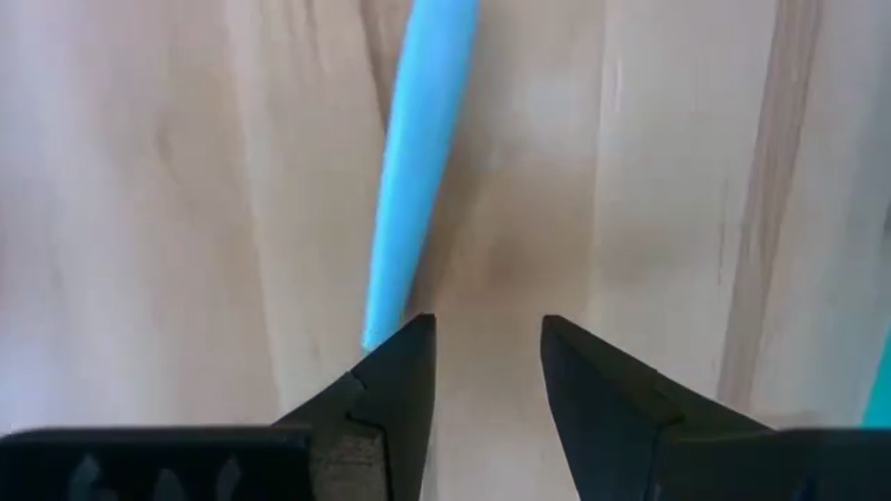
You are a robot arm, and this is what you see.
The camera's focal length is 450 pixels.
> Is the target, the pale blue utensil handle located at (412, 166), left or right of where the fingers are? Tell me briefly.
Left, as far as I can tell.
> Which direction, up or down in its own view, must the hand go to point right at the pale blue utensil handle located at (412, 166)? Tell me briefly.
Up in the wrist-cam view.
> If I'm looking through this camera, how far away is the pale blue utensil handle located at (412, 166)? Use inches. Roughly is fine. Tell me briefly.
Depth: 4 in.
